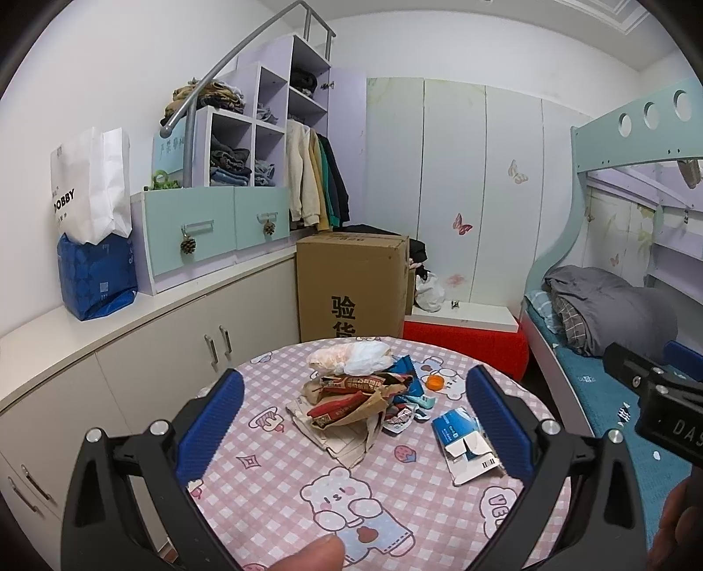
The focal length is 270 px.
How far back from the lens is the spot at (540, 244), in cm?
The camera is 139.4 cm from the spot at (540, 244).
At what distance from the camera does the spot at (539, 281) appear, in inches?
Maybe 56.5 in.
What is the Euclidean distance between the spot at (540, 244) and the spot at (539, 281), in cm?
Estimated: 23.2 cm.
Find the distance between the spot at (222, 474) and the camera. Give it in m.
Approximately 0.242 m.
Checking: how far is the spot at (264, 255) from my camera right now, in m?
1.085 m from the camera.
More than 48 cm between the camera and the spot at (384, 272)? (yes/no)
yes
